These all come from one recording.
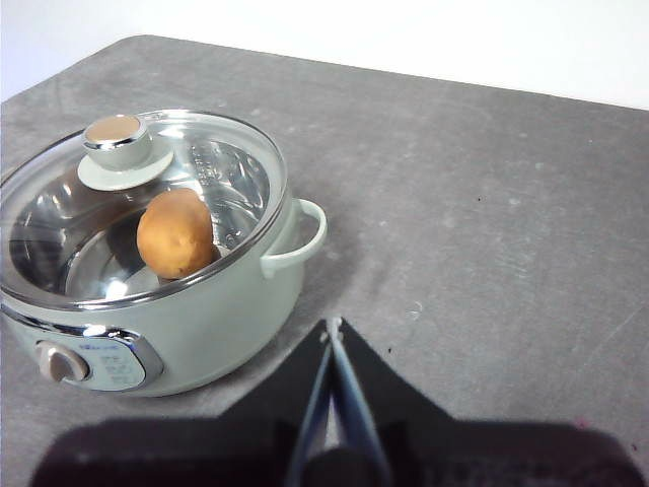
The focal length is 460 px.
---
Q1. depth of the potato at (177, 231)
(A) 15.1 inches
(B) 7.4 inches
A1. (A)

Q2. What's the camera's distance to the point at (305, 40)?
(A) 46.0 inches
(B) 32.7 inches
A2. (B)

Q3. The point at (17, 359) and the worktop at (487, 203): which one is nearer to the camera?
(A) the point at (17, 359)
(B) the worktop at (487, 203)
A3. (A)

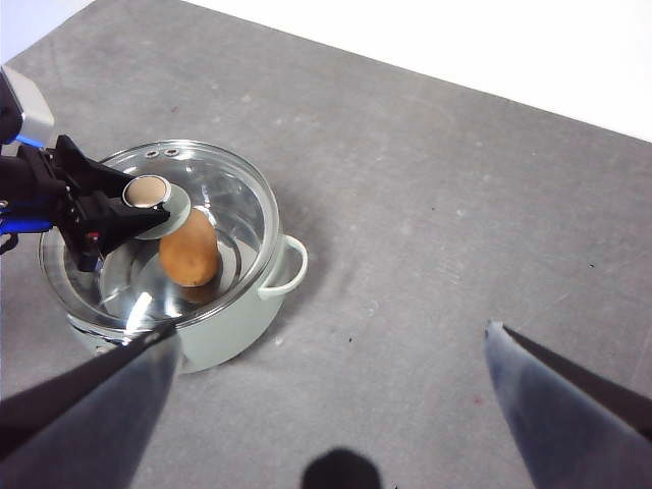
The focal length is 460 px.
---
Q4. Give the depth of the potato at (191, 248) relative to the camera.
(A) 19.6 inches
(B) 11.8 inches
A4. (A)

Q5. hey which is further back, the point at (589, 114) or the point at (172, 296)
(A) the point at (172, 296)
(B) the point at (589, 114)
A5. (B)

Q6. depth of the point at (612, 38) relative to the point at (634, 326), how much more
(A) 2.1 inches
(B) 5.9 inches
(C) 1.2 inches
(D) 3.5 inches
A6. (D)

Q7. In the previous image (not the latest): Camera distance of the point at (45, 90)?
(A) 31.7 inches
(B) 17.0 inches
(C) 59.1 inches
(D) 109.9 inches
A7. (A)

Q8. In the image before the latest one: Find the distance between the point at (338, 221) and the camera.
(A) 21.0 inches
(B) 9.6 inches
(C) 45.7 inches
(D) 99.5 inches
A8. (A)

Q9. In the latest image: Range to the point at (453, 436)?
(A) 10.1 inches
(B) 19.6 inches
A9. (B)

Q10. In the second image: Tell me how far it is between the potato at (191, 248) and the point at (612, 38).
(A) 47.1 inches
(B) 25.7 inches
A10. (B)

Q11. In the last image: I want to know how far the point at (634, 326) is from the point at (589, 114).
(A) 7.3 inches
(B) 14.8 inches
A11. (B)

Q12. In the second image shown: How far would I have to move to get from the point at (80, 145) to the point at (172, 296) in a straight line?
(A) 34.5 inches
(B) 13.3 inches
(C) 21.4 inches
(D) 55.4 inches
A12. (B)

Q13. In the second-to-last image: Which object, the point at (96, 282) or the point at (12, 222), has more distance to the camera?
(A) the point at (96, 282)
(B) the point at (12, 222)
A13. (A)

